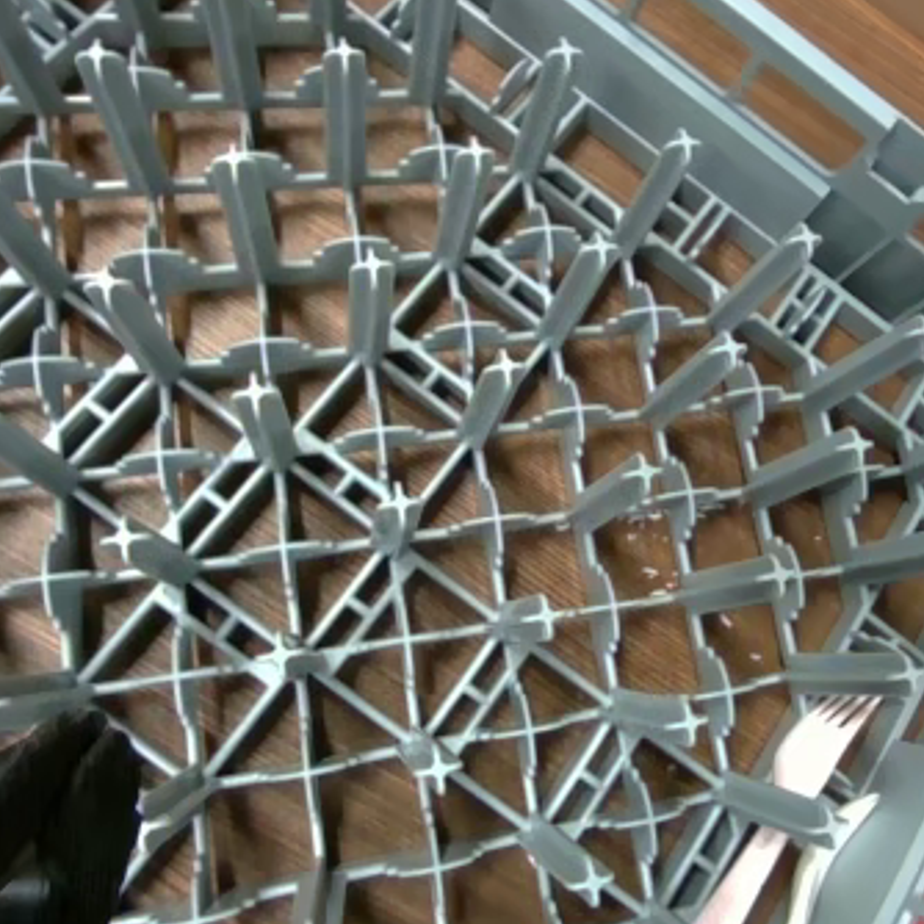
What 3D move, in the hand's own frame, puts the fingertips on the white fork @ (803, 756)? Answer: right: 8.8 cm / down: 17.7 cm / forward: 17.5 cm
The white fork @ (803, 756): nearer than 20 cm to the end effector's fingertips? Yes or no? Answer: no
